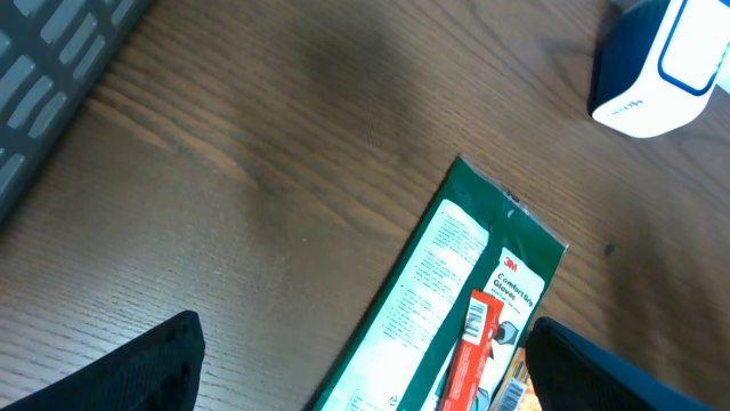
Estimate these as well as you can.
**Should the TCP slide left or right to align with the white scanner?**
Right

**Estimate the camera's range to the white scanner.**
33.2 cm

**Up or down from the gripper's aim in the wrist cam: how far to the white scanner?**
4.7 cm up

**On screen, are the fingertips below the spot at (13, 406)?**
No

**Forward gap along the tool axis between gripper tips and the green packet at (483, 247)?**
19.4 cm

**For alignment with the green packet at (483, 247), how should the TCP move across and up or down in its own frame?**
9.7 cm right and 9.6 cm down

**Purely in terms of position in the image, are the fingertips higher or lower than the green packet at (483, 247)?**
Lower

